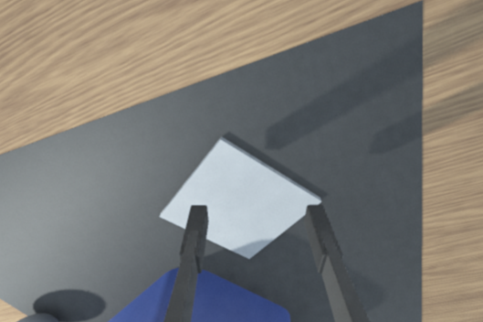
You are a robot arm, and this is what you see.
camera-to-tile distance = 18.5 centimetres
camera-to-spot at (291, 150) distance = 16.6 centimetres
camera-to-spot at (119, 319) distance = 27.6 centimetres
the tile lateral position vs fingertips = 1.0 centimetres left
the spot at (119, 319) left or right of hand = left
